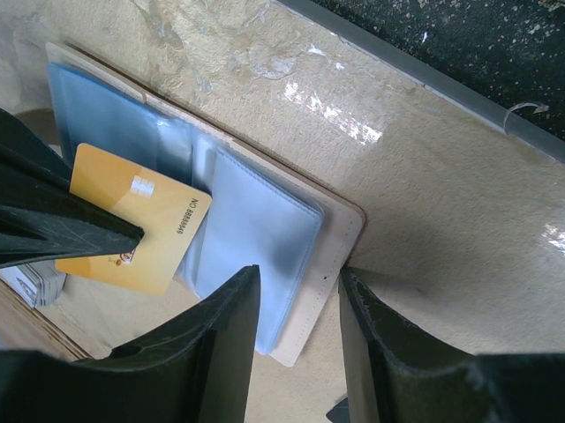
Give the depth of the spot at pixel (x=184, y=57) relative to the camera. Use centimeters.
14.4
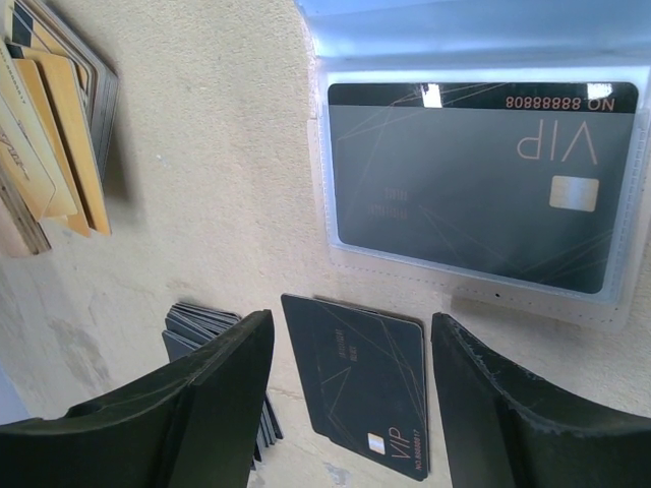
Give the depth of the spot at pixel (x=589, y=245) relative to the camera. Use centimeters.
10.7
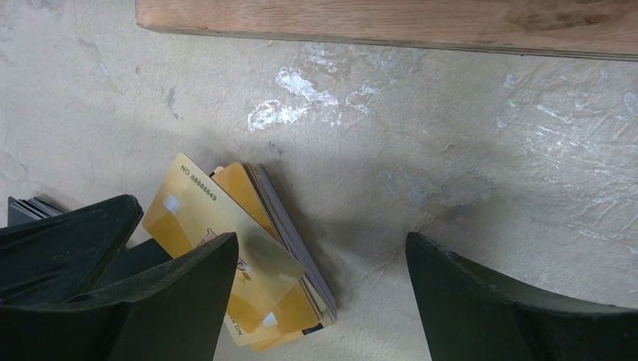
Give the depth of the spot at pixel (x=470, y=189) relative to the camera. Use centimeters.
14.0
